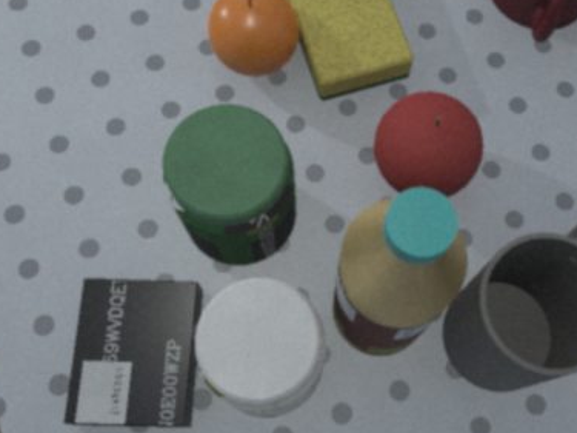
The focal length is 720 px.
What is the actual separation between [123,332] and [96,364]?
0.080 ft

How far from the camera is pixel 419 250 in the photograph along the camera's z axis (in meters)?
0.288

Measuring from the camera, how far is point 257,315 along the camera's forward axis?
1.220 ft

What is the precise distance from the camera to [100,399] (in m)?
0.436

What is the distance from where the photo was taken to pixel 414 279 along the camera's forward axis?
314 mm

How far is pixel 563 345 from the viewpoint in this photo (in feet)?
1.407

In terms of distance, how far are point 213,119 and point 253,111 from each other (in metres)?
0.023

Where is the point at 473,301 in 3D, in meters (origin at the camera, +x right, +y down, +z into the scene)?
(0.099, 0.046, 0.378)

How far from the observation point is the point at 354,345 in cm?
45.7

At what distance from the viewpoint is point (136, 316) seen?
1.479 feet

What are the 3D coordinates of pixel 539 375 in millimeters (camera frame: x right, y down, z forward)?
(128, 81, 355)

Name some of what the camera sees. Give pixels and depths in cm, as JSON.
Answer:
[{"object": "bottle", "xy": [397, 271], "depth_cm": 31.3}, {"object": "mug", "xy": [534, 312], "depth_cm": 46.6}, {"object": "box", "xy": [134, 353], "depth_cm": 44.4}]

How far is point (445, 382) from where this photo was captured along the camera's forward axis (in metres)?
0.458
